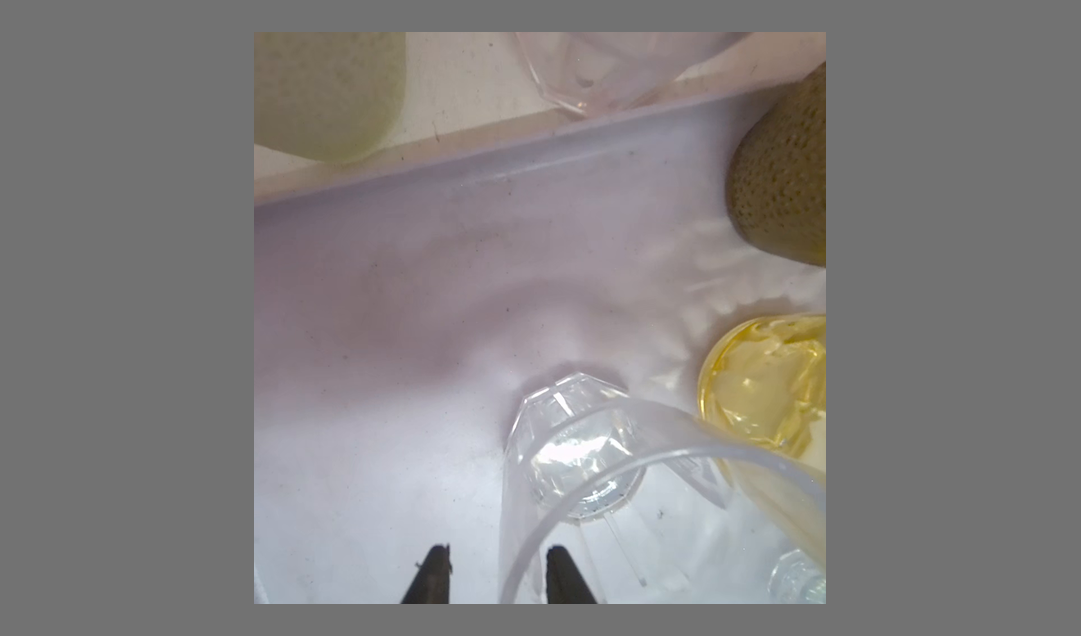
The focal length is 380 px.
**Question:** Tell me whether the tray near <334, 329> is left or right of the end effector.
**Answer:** left

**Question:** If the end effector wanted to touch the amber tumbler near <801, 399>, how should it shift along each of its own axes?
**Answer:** 9.1 cm right, 2.7 cm up, 3.2 cm forward

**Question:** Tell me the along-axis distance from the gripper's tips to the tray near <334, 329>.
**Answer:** 8.1 cm

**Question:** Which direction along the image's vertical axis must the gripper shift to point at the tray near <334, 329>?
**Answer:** up

